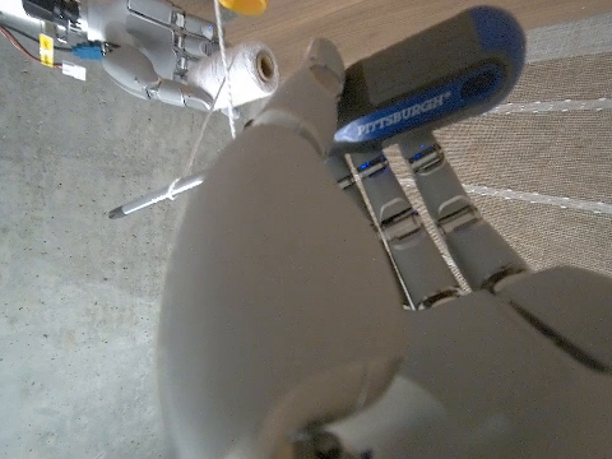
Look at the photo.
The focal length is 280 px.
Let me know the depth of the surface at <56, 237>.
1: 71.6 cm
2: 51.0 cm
1
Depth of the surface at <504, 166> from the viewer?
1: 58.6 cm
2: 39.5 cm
2
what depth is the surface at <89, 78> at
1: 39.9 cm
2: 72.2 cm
2
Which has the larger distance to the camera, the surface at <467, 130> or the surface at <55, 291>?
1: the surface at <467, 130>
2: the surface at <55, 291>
2
